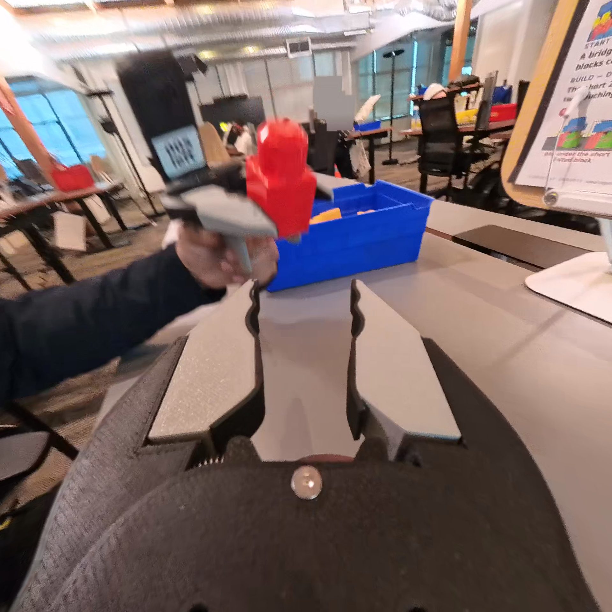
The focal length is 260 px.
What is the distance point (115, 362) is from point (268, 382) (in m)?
1.739

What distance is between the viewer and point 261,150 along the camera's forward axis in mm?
134

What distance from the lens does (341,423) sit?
0.225 m

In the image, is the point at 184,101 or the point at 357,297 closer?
the point at 357,297

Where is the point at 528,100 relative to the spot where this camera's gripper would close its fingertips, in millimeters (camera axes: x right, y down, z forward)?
(239, -206, 123)

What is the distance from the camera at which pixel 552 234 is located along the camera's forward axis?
1.480 feet

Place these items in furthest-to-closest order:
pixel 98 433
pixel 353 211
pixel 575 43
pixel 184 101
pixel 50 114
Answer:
pixel 50 114
pixel 353 211
pixel 575 43
pixel 184 101
pixel 98 433

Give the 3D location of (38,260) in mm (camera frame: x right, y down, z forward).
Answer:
(-3690, -631, 3541)

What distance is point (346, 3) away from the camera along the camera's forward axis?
182.41 inches

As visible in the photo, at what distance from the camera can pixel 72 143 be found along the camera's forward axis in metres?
4.684

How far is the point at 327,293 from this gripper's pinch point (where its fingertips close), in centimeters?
25.3

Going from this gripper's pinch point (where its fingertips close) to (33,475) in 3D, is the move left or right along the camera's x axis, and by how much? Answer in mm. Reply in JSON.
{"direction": "left", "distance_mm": 1088}

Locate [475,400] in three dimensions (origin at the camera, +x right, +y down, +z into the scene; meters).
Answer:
(0.046, 0.026, 0.070)

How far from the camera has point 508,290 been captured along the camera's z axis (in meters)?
0.342

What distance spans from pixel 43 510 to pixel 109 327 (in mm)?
300

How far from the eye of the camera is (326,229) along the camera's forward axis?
1.221 ft

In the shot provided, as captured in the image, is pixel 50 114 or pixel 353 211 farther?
pixel 50 114

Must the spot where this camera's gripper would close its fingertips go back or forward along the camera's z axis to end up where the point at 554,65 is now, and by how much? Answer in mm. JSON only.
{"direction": "forward", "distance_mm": 98}

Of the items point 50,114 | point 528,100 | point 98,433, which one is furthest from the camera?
point 50,114

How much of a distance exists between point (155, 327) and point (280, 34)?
6.842m

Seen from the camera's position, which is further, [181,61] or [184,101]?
[181,61]

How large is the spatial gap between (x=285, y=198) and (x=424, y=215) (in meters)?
0.322

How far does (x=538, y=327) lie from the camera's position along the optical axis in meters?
0.281

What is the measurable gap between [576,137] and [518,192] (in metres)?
0.062

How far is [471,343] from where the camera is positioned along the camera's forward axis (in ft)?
0.908

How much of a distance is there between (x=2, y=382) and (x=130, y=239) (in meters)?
4.314

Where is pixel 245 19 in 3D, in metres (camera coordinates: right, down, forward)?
(-1.042, -4.914, 4.406)
